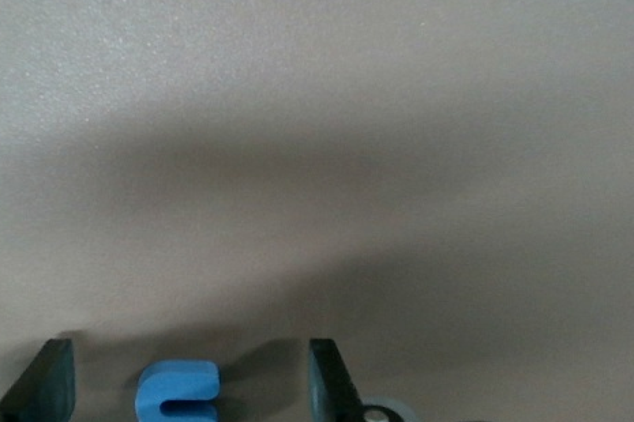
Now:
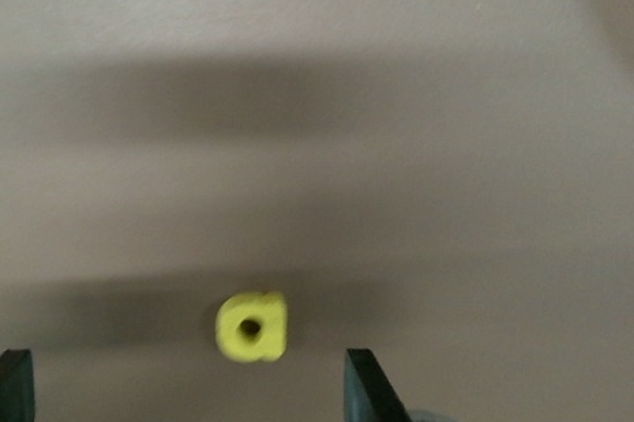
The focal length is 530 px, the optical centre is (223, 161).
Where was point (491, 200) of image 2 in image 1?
[168, 107]
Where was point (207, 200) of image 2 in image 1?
out of view
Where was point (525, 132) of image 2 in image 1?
[179, 10]
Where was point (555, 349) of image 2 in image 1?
[329, 289]
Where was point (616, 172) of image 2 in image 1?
[318, 34]
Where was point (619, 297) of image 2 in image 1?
[387, 199]
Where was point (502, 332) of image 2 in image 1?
[249, 282]
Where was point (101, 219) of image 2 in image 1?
out of view
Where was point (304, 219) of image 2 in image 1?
out of view
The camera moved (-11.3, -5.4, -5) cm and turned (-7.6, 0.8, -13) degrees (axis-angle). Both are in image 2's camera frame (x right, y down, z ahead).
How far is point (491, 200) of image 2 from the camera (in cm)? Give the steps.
In image 1: (168, 107)
Lens distortion: small
Corrected for the turn = (168, 107) rotated by (7.6, -0.8, 13) degrees = (181, 23)
Disparity in x = 181 - 491 = -310 px
Pixels from centre = 181 - 223 = -42 px
Depth = (focal length * move right - pixels from centre * move ahead) / disparity = (530 * (-11.3) - (-42) * (-5)) / (-310) = (-5989 - 210) / (-310) = -6199 / (-310) = 20.0 cm
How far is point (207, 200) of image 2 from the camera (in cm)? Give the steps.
In image 1: out of view, so can't triangulate
Estimated depth ≈ 19.6 cm
